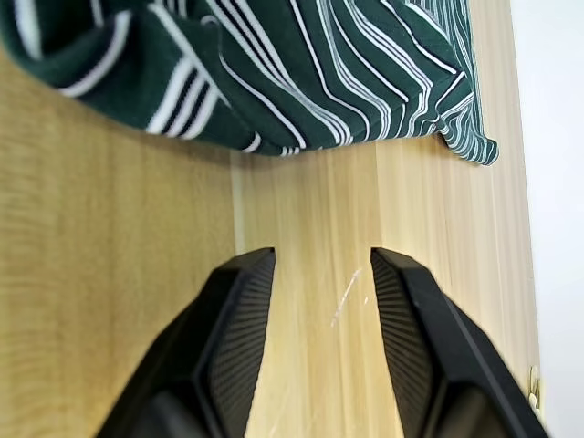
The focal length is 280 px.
Distance, the surface at (274, 264) to the surface at (389, 338)?
around 4.2 centimeters
Please tell me the depth of the surface at (167, 213) as seen from the camera.
around 9.7 centimeters
Camera distance of the surface at (389, 338)?
around 7.8 centimeters
What's the range from the camera to the surface at (57, 99)?
around 7.8 centimeters
Of the surface at (270, 269) and the surface at (466, 334), which lies nearer to the camera?
the surface at (466, 334)
Could you estimate how far the surface at (15, 331) is from the camera?
around 7.1 centimeters
Tell me the distance from the viewpoint to the surface at (274, 264).
around 9.5 centimeters
